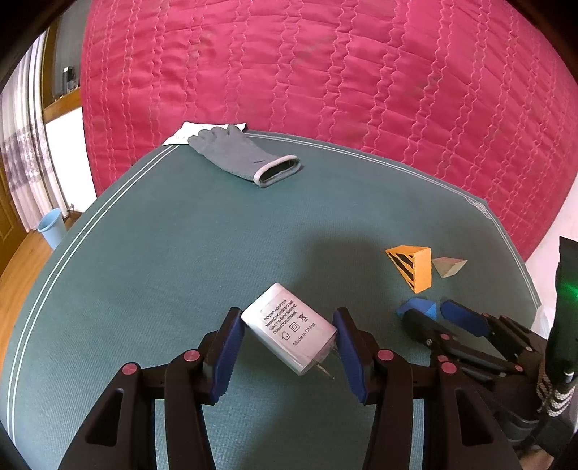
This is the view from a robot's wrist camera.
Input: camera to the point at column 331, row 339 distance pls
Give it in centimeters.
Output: 10.4
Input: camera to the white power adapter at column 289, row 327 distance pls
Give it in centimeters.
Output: 10.4
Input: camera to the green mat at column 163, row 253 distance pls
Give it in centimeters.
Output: 18.2
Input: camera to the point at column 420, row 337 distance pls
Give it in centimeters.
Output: 13.3
